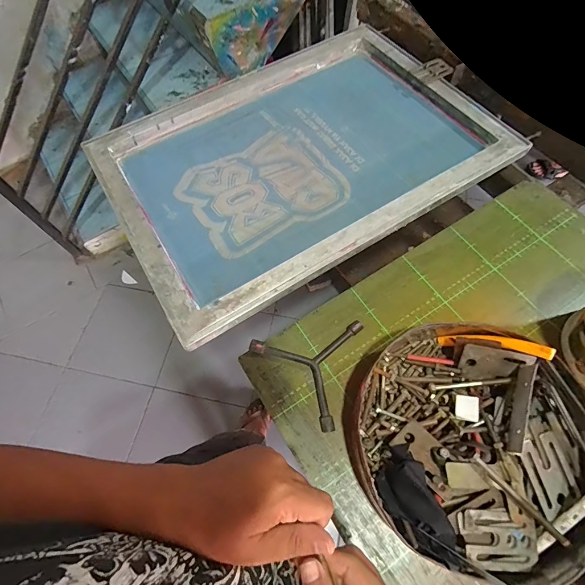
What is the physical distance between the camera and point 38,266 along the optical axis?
5.515ft

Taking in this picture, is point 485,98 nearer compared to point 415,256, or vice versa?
point 415,256

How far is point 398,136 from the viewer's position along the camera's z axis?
0.662 m

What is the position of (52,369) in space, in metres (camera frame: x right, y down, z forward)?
(-0.970, 0.310, 1.404)

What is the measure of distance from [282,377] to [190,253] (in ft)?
0.833

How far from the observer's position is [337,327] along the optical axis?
511mm

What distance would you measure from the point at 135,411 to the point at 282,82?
4.170 ft

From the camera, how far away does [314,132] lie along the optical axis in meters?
0.675

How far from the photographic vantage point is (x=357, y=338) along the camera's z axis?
50.1 centimetres

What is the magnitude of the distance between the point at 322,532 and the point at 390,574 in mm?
222

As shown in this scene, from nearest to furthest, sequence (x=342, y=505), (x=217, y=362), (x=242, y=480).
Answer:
(x=242, y=480) < (x=342, y=505) < (x=217, y=362)

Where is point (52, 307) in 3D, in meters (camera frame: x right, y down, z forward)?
(-1.088, 0.068, 1.575)

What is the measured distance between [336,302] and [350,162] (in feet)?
0.921

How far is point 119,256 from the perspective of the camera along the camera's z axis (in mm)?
1639

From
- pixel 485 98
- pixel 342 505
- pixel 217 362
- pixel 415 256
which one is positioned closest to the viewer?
pixel 342 505

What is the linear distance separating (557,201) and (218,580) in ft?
2.293

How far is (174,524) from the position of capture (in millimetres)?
254

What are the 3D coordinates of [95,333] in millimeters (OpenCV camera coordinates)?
(-842, 174, 1486)

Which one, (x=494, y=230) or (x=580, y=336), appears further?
(x=494, y=230)

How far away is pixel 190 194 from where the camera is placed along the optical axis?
62.1 cm

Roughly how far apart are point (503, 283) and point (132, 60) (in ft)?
5.445

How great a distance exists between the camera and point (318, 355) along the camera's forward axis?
1.608 feet
